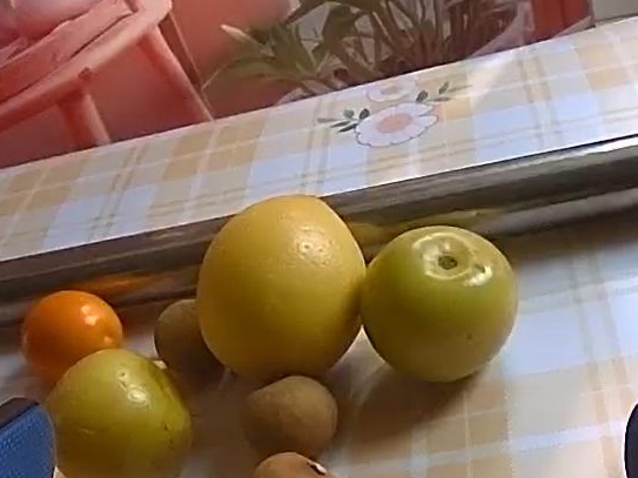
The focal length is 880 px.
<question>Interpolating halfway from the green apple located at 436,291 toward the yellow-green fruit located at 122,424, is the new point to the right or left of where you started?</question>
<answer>left</answer>
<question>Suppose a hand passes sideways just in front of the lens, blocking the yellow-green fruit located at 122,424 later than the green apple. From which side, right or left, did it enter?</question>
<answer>right</answer>
